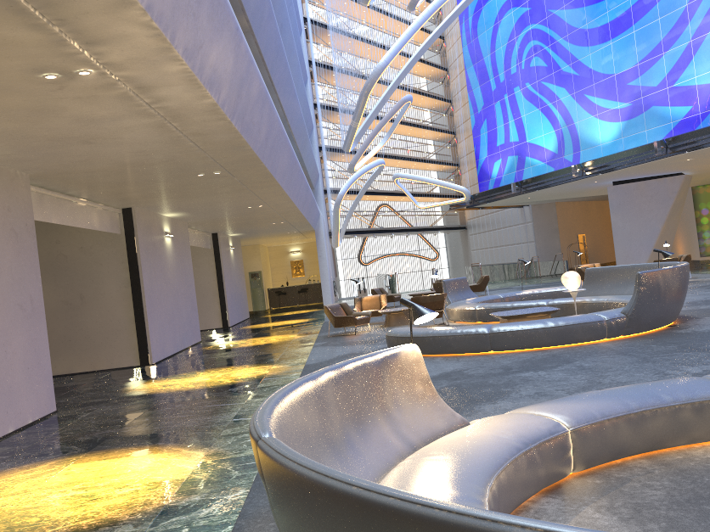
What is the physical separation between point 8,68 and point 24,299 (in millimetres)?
4942

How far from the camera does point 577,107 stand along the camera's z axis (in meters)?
32.9

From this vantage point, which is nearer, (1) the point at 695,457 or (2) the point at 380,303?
(1) the point at 695,457

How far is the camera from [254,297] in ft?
128

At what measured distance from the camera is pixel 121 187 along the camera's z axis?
1329 cm

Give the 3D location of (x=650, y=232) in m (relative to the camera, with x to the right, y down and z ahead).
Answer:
(12.94, -1.48, 33.02)

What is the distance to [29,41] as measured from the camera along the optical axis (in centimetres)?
545

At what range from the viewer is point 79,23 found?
17.1 feet

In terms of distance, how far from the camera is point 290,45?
80.4 ft

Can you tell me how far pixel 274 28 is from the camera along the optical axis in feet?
50.2

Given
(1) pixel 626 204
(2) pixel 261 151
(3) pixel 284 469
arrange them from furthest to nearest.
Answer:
(1) pixel 626 204, (2) pixel 261 151, (3) pixel 284 469

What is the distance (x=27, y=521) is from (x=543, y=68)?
3346cm

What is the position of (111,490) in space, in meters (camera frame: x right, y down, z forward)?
(-1.96, 1.80, 6.03)

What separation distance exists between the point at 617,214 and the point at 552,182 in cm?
383

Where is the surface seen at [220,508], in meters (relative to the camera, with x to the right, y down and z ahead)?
(-0.93, 1.68, 5.19)

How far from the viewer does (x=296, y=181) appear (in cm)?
1858

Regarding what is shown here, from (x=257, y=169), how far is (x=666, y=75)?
799 inches

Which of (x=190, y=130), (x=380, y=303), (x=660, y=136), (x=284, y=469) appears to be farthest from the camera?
(x=660, y=136)

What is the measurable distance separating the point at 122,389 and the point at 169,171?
3703 mm

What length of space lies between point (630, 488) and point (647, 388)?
107 centimetres

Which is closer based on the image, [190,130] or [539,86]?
[190,130]

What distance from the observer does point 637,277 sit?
37.7ft

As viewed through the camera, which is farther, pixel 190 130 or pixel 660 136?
pixel 660 136
